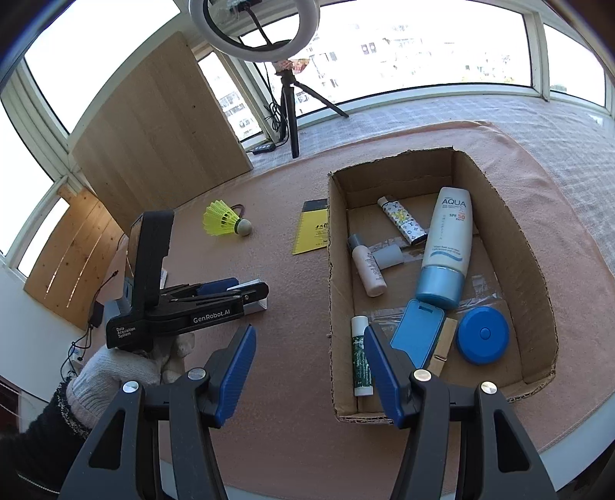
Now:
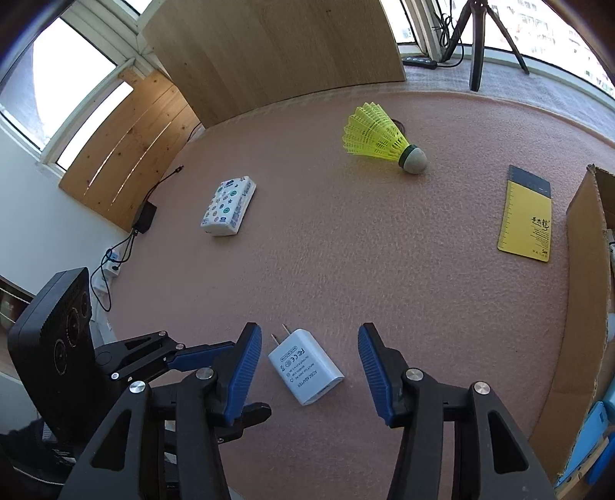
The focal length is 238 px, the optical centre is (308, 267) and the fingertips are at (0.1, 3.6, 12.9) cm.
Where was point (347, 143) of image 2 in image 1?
[208, 230]
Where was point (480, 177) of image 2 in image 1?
[284, 219]
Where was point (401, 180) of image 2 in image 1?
[240, 241]
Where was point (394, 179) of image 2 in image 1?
[237, 242]
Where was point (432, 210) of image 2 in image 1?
[255, 251]
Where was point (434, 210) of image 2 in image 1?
[256, 251]
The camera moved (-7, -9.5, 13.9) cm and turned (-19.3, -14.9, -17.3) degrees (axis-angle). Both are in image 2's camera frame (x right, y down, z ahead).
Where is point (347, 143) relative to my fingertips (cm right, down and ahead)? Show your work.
In image 1: (208, 230)
Lens distortion: too large to triangulate
Depth ~ 21.1 cm
Right of the camera ~ 3.8 cm
Down from the camera ~ -12.3 cm
Offset = (right, down, depth) - fingertips = (3.8, -12.3, 21.1) - (0.1, 3.6, 12.9) = (3.7, -15.9, 8.2) cm
Between the fingers? no
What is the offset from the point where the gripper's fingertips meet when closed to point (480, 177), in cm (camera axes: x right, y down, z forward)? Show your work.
In image 1: (284, 219)
Lens distortion: too large to triangulate
Depth ~ 16.5 cm
Right of the camera ~ 15.8 cm
Down from the camera ~ -8.3 cm
Offset = (right, down, depth) - fingertips = (15.8, -8.3, 16.5) - (0.1, 3.6, 12.9) = (15.7, -11.9, 3.6) cm
Between the fingers? no
